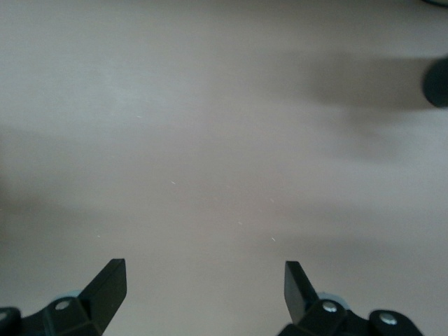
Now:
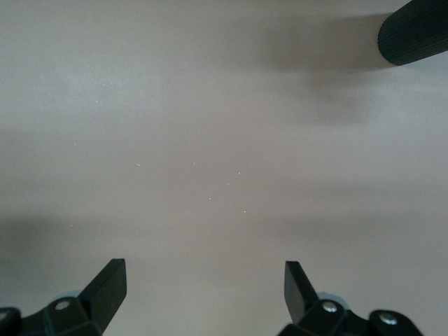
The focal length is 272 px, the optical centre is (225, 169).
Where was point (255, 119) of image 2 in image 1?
[293, 148]
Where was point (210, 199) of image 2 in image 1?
[239, 222]
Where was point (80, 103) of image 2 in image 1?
[123, 117]
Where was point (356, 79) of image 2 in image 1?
[397, 118]
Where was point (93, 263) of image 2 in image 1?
hidden
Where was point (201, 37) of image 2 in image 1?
[248, 64]
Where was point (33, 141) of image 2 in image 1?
[74, 149]
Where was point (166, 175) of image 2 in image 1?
[199, 195]
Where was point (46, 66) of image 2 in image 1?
[96, 79]
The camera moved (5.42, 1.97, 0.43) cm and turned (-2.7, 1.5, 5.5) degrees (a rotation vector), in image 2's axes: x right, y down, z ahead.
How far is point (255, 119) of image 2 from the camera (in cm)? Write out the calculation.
In image 1: (293, 148)
Lens distortion: small
With the camera's turn undone = (293, 148) rotated by (2.7, -1.5, -5.5) degrees = (283, 129)
Disparity in x = 283 - 255 = 28 px
Pixels from centre = 283 - 225 = 58 px
Depth = (focal length * move right - pixels from centre * move ahead) / disparity = (272 * 5.42 - 58 * 0.43) / 28 = (1474.24 - 24.94) / 28 = 1449.3 / 28 = 51.8 cm
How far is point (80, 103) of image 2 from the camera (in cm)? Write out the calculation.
In image 1: (123, 117)
Lens distortion: small
With the camera's turn undone = (123, 117) rotated by (2.7, -1.5, -5.5) degrees = (109, 114)
Disparity in x = 109 - 80 = 29 px
Pixels from centre = 109 - 225 = -116 px
Depth = (focal length * move right - pixels from centre * move ahead) / disparity = (272 * 5.42 - (-116) * 0.43) / 29 = (1474.24 - (-49.88)) / 29 = 1524.12 / 29 = 52.6 cm
